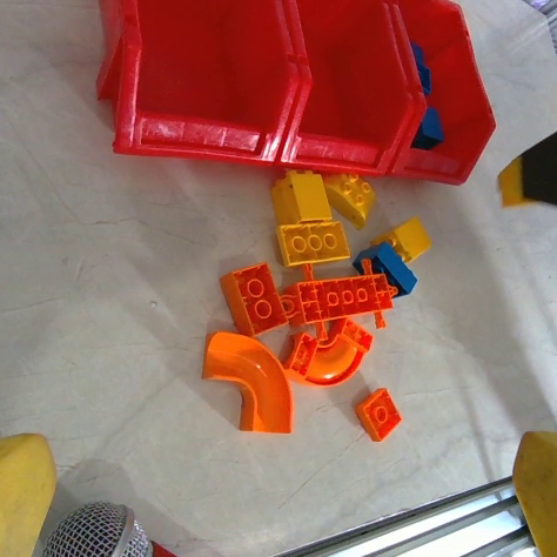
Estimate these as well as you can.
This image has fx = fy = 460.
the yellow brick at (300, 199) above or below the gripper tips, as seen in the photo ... above
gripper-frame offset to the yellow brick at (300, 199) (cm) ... right: 1.7, then down: 2.6, then forward: 28.4
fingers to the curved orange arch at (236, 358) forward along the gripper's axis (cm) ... 19.6
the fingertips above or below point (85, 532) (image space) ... above
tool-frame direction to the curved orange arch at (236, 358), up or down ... down
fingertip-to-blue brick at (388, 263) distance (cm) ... 32.2
